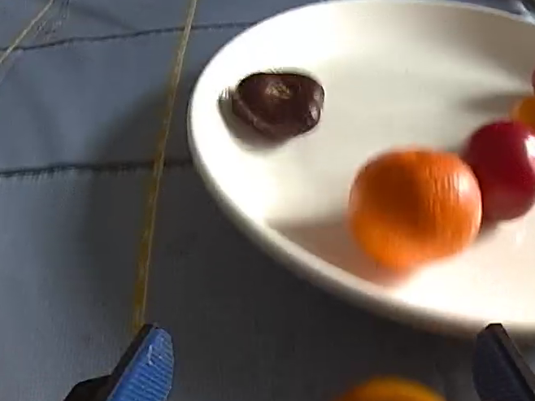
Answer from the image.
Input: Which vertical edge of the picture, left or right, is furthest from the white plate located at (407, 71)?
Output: Left.
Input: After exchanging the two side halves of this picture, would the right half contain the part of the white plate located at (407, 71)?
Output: No.
